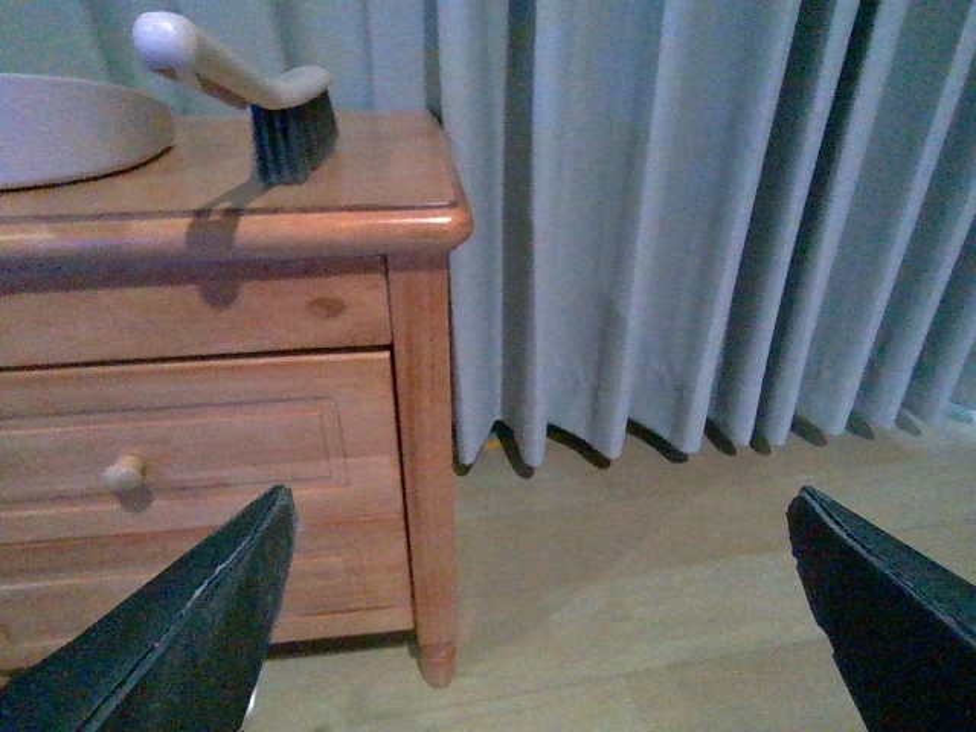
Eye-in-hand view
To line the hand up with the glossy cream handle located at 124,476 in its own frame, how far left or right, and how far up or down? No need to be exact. Shift 9 in left and 7 in down.
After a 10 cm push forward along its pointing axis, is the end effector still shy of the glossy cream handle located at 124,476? Yes
